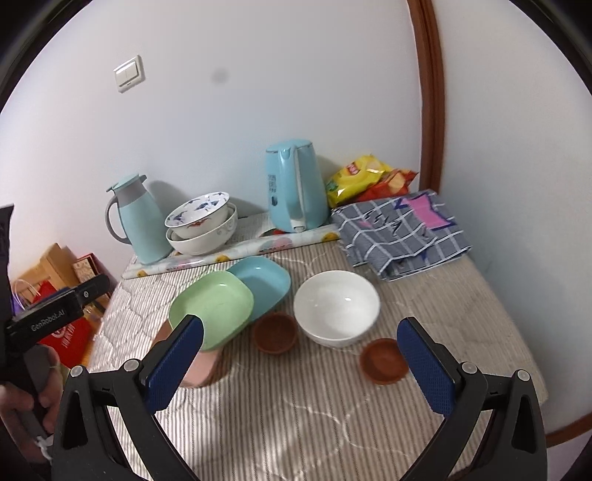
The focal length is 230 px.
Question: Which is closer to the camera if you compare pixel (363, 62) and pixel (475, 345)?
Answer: pixel (475, 345)

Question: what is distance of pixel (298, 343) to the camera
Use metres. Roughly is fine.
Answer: about 0.34 m

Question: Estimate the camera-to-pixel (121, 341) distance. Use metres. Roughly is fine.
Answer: about 0.36 m

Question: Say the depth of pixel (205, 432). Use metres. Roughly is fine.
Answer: about 0.23 m

